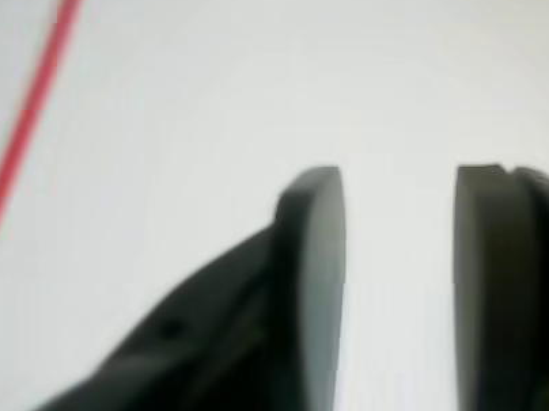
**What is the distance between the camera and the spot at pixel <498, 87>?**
31.1 cm

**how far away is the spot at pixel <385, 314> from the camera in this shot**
27.6 cm

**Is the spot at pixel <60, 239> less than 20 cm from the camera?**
no

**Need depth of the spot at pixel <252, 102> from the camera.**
34.4 cm

